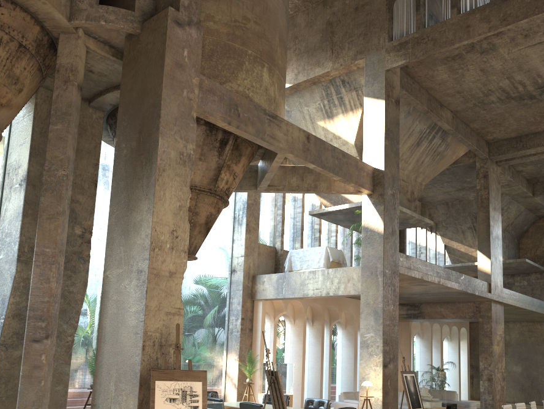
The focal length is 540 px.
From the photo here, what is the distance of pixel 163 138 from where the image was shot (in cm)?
736

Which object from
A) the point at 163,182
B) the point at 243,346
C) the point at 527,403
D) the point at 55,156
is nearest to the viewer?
the point at 163,182

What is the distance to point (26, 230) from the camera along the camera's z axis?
30.4ft

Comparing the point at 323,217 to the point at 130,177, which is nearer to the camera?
the point at 130,177

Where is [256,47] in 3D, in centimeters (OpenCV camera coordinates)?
(-30, -296, 1066)

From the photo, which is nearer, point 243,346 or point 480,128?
point 243,346

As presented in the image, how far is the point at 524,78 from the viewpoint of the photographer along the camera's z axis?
14949mm

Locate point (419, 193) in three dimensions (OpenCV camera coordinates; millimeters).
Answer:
(4991, -367, 18442)

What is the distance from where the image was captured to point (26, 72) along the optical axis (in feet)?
27.0

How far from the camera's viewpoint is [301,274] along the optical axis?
47.5 ft

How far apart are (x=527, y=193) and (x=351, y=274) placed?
12.8 meters

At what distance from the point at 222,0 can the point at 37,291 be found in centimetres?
626

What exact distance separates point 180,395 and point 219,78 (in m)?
5.89

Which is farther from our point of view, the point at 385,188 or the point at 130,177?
the point at 385,188

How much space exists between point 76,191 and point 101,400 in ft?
14.8

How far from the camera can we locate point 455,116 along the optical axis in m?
17.2

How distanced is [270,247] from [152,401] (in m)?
10.6

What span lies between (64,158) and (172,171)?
168cm

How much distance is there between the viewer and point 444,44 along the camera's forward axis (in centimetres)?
1277

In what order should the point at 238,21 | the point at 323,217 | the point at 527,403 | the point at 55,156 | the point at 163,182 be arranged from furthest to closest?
1. the point at 527,403
2. the point at 323,217
3. the point at 238,21
4. the point at 55,156
5. the point at 163,182

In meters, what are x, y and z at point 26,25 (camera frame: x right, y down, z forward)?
(-3.46, -2.50, 7.91)

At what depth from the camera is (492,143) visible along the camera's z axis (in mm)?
19053

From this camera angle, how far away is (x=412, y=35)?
13431mm
